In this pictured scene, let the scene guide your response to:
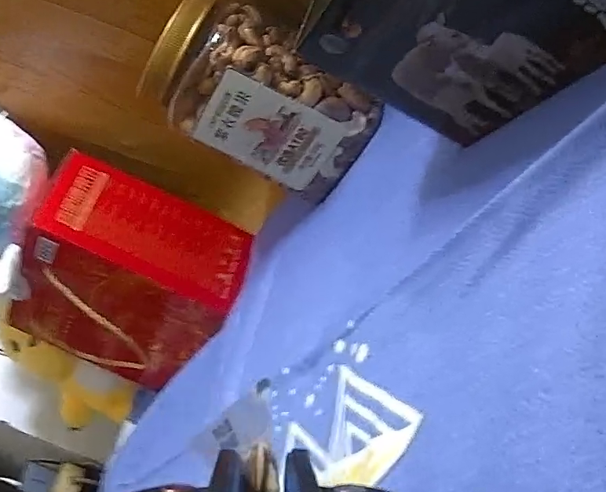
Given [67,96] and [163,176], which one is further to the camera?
[163,176]

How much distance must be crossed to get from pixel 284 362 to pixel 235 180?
0.28 meters

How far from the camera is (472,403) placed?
159 millimetres

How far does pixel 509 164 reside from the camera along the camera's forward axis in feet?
0.67

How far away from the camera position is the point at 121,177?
0.52m

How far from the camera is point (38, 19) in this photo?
1.464 feet

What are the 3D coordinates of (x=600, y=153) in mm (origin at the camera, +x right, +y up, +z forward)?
(84, 28, 150)

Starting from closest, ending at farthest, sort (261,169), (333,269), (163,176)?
1. (333,269)
2. (261,169)
3. (163,176)

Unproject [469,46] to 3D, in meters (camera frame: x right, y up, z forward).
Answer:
(0.058, 0.070, 0.191)

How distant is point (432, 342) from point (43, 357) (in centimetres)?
57.3

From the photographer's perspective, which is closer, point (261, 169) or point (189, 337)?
point (261, 169)

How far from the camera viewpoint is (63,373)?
2.139ft

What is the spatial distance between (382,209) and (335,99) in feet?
0.38

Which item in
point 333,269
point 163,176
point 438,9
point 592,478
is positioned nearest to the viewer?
point 592,478

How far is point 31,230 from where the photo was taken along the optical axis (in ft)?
1.50

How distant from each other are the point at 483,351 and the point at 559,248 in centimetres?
3.8

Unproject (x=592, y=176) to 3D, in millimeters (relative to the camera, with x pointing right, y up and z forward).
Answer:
(81, 22, 150)

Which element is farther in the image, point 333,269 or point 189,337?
point 189,337

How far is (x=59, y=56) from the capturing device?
47.6 centimetres

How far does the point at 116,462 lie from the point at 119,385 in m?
0.10

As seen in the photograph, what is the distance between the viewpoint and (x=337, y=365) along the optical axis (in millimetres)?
249

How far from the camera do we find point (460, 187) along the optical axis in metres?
0.23

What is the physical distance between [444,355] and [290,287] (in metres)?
0.20
